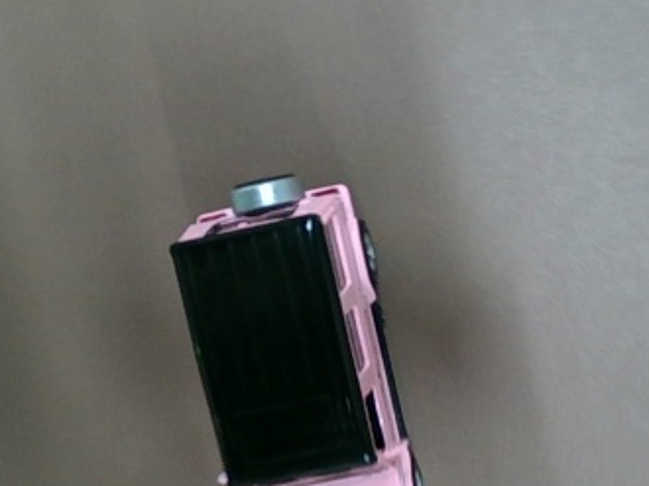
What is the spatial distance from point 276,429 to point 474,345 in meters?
0.073

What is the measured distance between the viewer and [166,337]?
26.4 centimetres

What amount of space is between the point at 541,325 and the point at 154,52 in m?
0.154

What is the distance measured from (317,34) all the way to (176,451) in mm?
149

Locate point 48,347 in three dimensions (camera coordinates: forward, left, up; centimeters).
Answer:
(27.1, 9.4, -3.6)

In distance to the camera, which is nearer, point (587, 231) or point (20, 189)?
point (587, 231)

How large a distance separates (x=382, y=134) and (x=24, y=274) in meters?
0.131

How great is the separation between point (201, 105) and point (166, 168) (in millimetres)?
24

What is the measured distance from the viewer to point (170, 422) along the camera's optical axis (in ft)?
0.877

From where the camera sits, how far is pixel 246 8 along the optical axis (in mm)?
247

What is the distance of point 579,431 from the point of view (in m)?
0.243

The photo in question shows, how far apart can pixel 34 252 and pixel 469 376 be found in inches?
6.01

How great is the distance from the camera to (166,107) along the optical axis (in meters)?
0.255

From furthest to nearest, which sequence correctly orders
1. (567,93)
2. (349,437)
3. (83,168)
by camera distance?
(83,168), (567,93), (349,437)

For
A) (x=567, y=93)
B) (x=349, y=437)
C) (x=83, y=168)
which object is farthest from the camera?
(x=83, y=168)

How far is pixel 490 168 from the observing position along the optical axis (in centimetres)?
23.9

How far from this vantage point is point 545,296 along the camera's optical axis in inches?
9.47

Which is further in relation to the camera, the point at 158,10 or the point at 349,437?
the point at 158,10

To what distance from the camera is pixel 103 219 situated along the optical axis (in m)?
0.263

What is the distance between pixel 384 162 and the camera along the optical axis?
24.5 centimetres

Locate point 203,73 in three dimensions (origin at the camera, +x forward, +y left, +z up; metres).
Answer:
(0.252, 0.039, 0.055)

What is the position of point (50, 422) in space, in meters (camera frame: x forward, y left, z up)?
(0.274, 0.095, -0.062)
